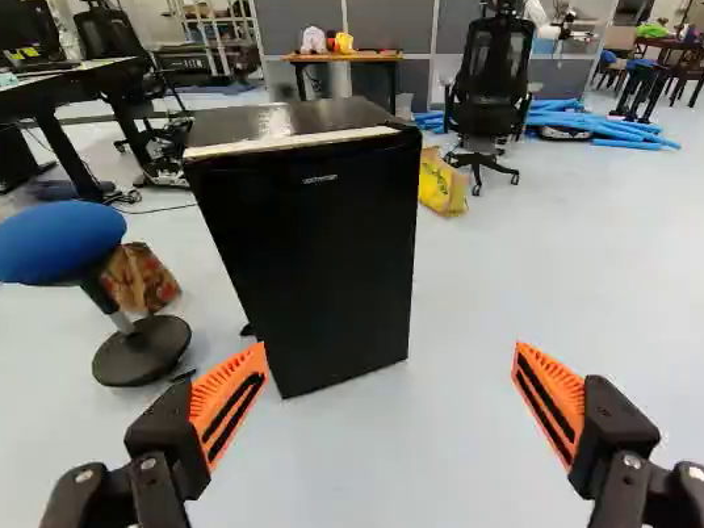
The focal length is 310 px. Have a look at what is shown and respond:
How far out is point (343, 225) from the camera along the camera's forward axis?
27.64 inches

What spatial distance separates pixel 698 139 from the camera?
2778mm

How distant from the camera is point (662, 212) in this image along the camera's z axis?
5.760ft

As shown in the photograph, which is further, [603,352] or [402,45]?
[402,45]

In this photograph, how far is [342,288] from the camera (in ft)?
2.643

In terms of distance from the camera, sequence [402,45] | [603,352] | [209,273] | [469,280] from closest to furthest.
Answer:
[603,352] < [469,280] < [209,273] < [402,45]

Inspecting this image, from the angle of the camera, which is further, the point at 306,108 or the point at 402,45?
the point at 402,45

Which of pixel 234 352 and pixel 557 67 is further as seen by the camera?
pixel 557 67

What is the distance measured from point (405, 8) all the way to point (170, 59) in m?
3.686

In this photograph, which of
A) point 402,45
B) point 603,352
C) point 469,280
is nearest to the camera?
point 603,352

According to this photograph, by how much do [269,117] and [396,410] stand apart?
87.4 centimetres

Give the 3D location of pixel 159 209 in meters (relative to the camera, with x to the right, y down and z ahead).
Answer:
(-1.240, -0.347, 2.208)

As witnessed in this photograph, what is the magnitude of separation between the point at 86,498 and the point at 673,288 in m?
1.932

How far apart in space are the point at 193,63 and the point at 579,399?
6053mm

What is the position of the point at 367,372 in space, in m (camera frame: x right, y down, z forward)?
(0.053, 0.373, 1.053)

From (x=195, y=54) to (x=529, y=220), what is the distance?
5.198 m

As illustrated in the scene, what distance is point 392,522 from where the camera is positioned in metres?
0.717

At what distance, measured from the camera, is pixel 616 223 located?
169.1 cm

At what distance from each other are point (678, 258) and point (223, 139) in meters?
2.071

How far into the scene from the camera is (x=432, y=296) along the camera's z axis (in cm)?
133.0

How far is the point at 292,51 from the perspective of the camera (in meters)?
3.071

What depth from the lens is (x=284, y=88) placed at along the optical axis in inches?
132.72

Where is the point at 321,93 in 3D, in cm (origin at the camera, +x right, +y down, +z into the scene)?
(-29.1, -168.0, 326.0)
